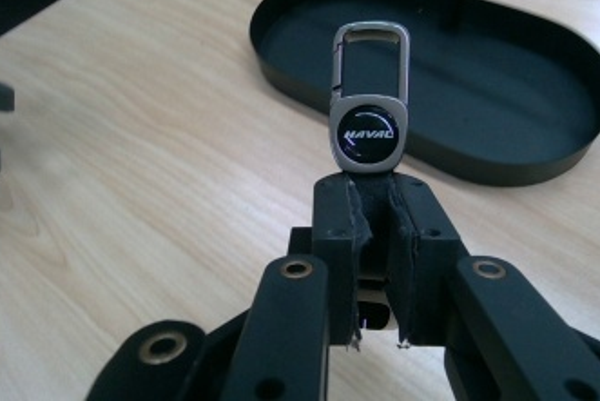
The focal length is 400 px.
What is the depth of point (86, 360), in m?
0.237
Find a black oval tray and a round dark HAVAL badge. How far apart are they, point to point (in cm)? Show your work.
Black oval tray: pixel (512, 84), depth: about 31.5 cm
Round dark HAVAL badge: pixel (368, 136), depth: about 10.9 cm
Offset in the image plane: about 14.8 cm
Depth offset = 31.5 - 10.9 = 20.6 cm
Straight-line distance = sqrt(offset in the image plane^2 + depth offset^2) = sqrt(14.8^2 + 20.6^2) = 25.4 cm
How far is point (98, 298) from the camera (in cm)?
25.7
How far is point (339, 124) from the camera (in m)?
0.108
